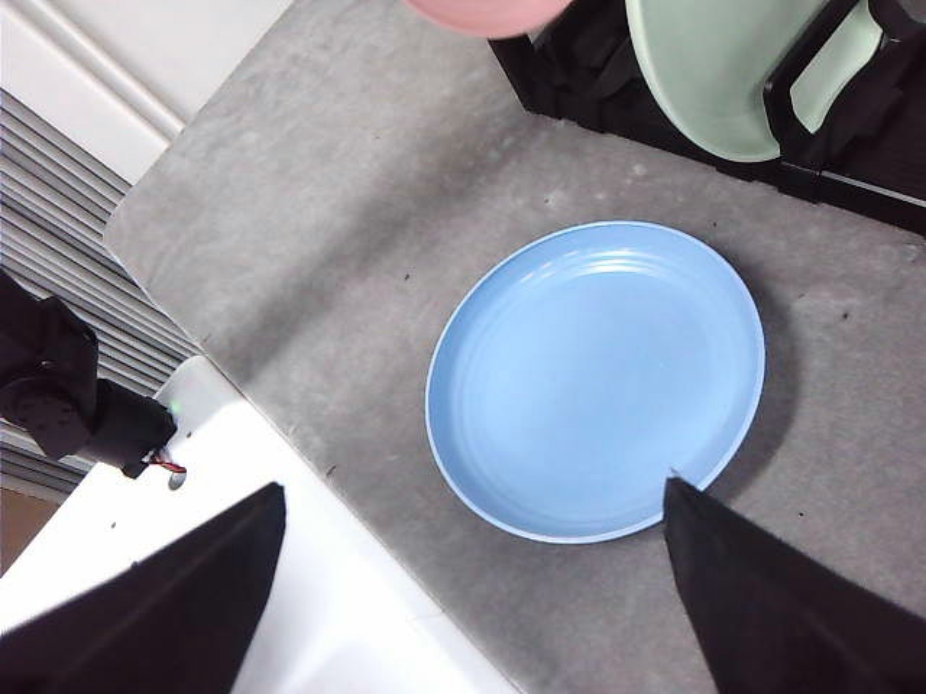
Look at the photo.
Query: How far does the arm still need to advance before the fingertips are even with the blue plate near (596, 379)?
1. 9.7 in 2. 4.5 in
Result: 1.
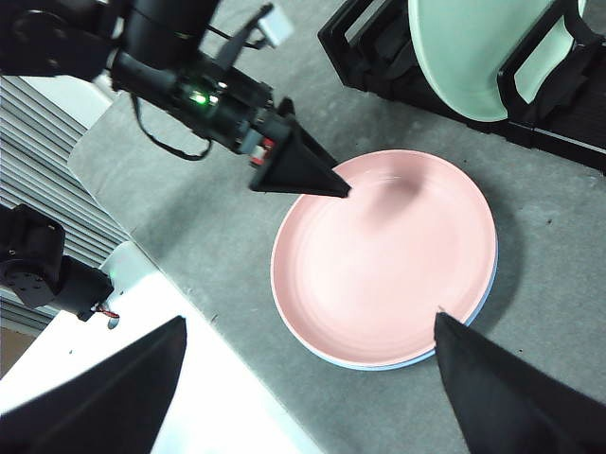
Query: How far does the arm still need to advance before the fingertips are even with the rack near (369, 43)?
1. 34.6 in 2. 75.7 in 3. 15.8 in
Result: 3.
